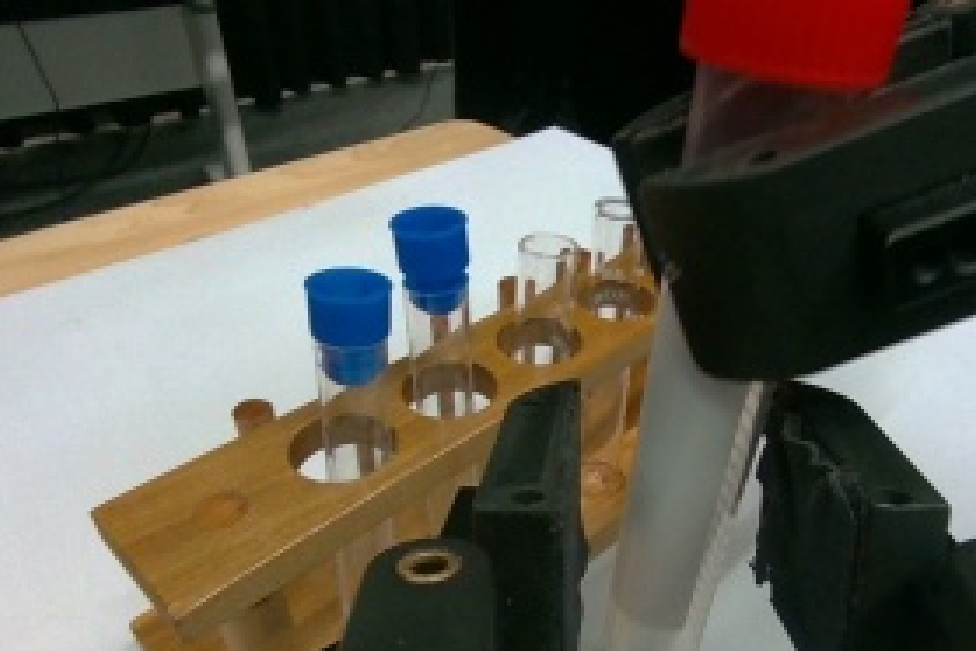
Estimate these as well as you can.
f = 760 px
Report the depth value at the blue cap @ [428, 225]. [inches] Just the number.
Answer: 6.3
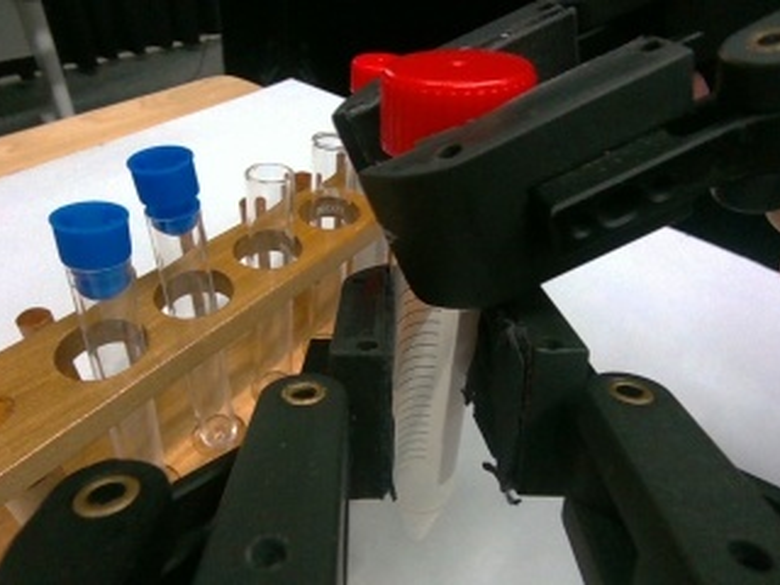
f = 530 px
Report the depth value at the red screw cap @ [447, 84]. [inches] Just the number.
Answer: 2.5
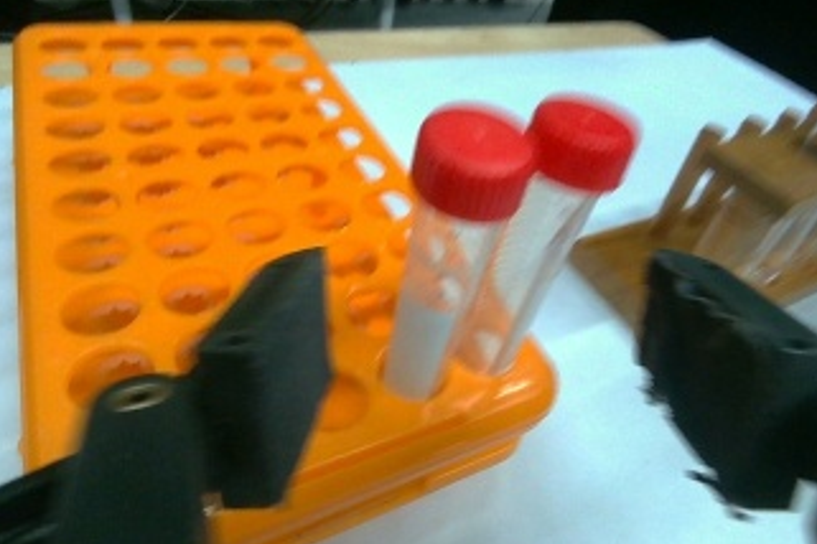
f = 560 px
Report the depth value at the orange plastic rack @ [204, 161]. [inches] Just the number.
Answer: 7.6
